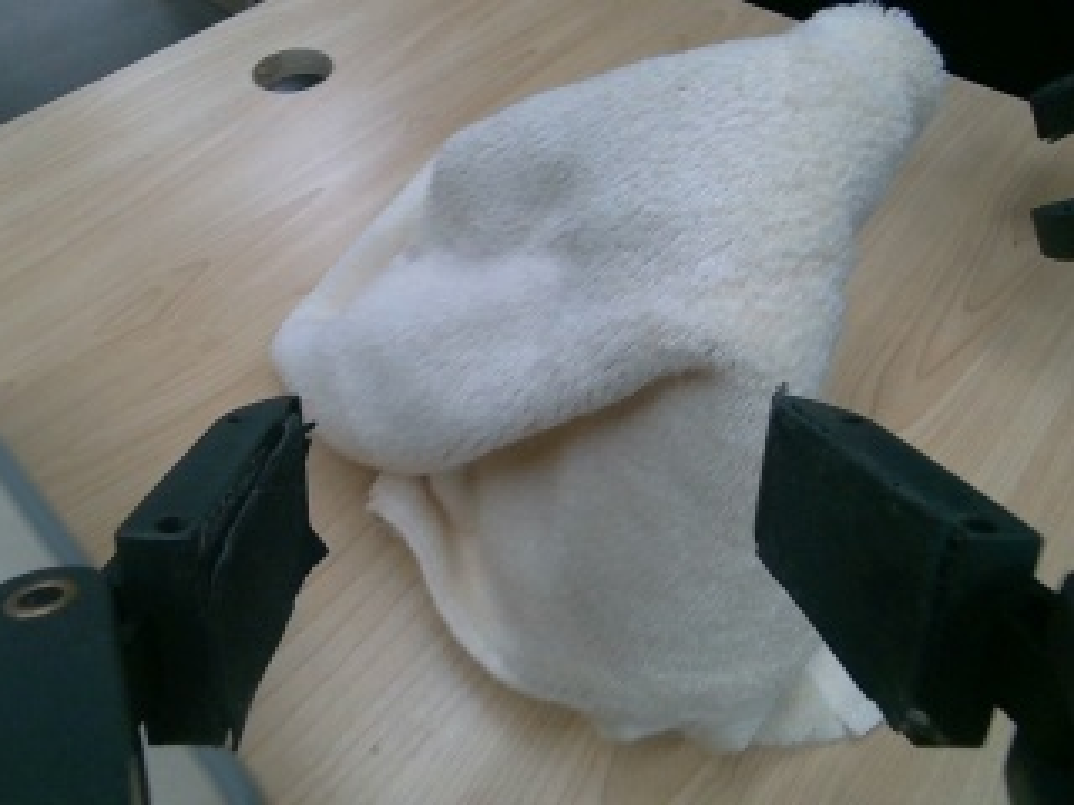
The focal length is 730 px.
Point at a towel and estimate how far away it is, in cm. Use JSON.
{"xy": [619, 417], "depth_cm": 18.4}
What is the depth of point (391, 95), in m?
0.42
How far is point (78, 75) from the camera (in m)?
1.50
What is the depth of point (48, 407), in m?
0.30
